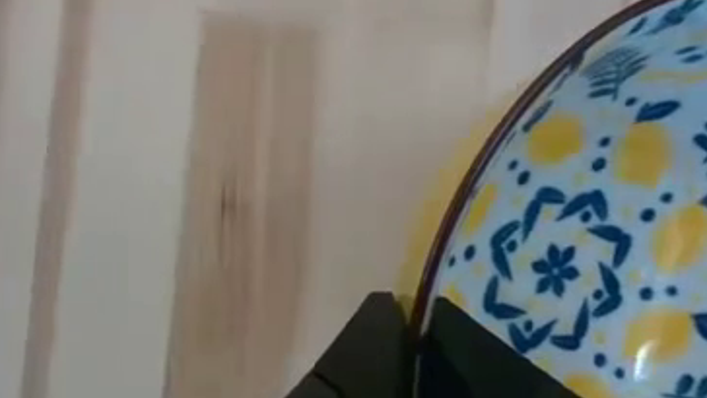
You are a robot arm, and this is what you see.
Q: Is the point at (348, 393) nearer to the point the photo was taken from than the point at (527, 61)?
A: Yes
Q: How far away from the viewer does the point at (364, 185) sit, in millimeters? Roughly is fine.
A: Estimated at 192 millimetres.
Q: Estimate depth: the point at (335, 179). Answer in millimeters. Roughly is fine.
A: Approximately 192 millimetres.
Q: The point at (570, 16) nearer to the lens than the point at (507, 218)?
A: No
